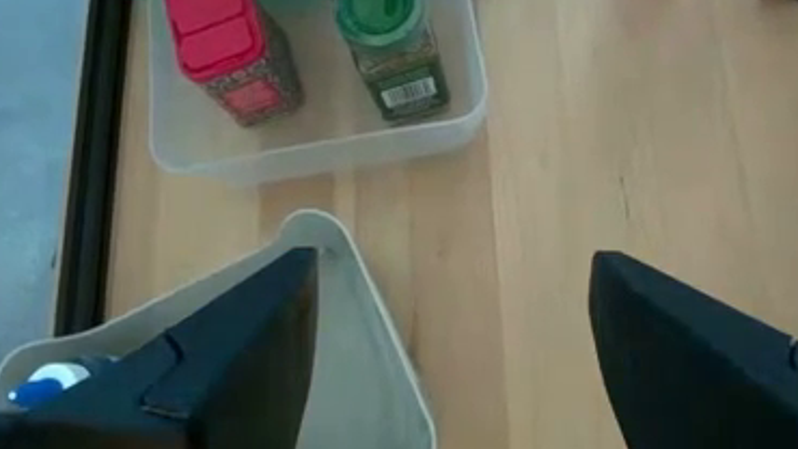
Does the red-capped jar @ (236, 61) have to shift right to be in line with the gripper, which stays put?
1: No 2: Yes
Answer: 2
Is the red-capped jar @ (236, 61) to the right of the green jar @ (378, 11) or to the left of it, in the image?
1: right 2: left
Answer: 2
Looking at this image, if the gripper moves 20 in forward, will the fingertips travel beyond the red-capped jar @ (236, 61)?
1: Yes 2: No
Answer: 1
